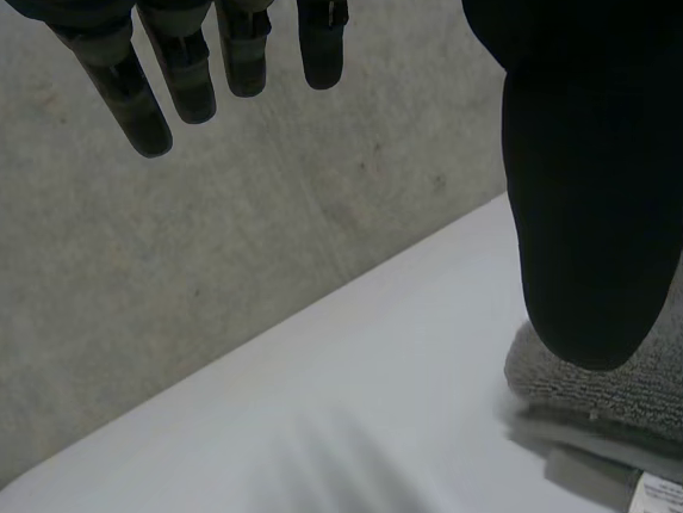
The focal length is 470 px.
**Question:** Does the camera see the spot at pixel <303, 379> from a shorter distance than the spot at pixel <221, 86>? Write 1 for yes and 0 for no.
**Answer:** 1

**Question:** Which object lies further away from the lens, the spot at pixel <6, 481> or the spot at pixel <497, 175>?
**Answer:** The spot at pixel <497, 175>

**Question:** depth from camera for the spot at pixel <73, 68>
**Answer:** 58.6 cm

**Question:** How far into the scene is the spot at pixel <100, 383>, counting from the camera?
**Answer:** 63.1 cm

**Question:** What's the z-distance of the spot at pixel <197, 319> from the camera?
**Answer:** 66.6 cm

**Question:** Checking: how far is the spot at pixel <6, 481> from the spot at pixel <197, 319>?
**Answer:** 31.6 cm

